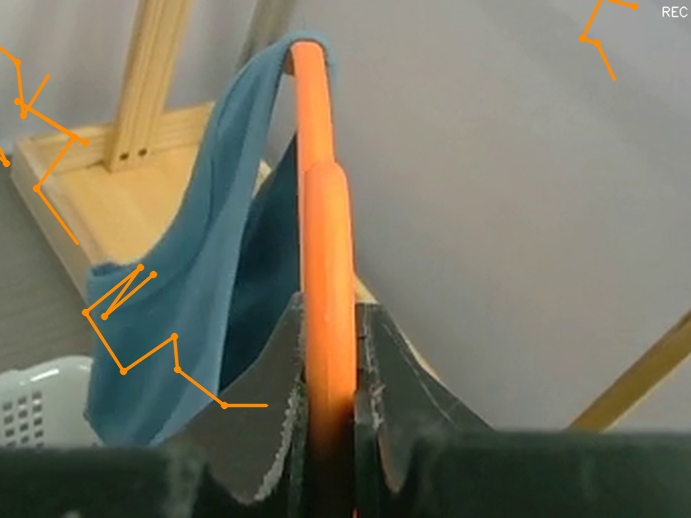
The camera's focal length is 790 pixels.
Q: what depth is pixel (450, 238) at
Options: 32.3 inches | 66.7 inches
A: 32.3 inches
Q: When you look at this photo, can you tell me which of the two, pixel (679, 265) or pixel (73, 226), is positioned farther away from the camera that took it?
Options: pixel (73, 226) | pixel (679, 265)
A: pixel (73, 226)
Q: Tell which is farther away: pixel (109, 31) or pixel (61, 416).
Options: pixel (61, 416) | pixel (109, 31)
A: pixel (109, 31)
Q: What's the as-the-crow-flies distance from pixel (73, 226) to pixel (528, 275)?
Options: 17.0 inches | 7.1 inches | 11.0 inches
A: 17.0 inches
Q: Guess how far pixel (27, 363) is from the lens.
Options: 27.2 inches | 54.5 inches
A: 27.2 inches
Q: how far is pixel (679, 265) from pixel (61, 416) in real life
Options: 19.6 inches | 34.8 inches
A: 19.6 inches
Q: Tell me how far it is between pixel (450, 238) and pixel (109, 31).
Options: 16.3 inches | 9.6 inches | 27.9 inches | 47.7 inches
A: 16.3 inches
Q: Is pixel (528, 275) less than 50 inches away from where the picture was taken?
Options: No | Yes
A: Yes
